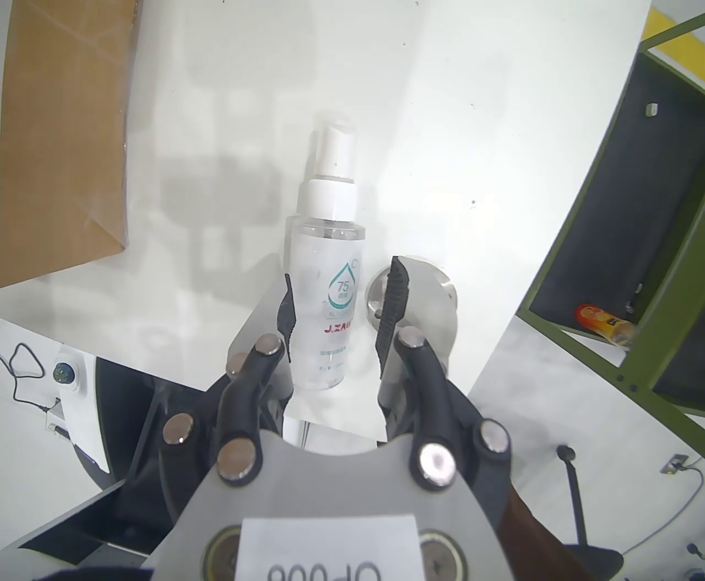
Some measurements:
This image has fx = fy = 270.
The length of the white-capped spray bottle is about 141 mm.
The white-capped spray bottle measures 38 mm across.
The scene depth at the white-capped spray bottle is 132 mm.
